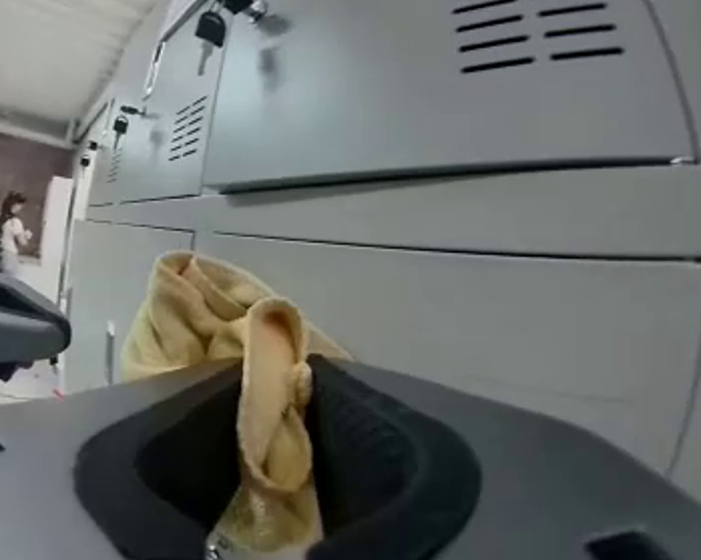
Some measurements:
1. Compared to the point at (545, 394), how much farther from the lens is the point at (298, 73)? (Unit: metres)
0.047
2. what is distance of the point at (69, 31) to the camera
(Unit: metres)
1.239
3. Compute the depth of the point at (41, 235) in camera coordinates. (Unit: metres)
3.132
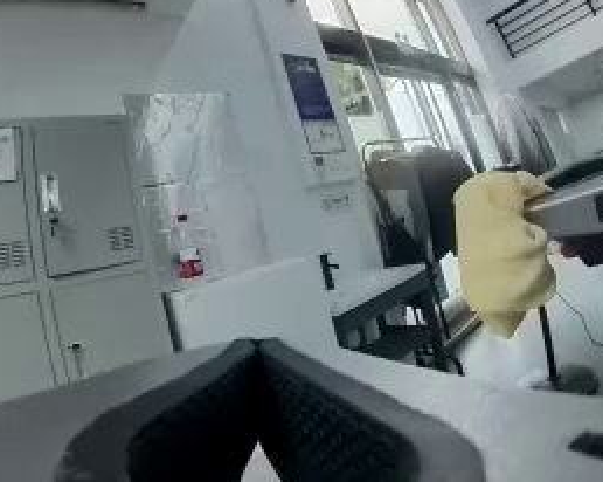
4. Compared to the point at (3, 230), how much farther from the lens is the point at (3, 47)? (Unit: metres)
0.316
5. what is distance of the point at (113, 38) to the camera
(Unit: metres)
1.357
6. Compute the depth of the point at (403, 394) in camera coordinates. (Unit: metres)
0.084
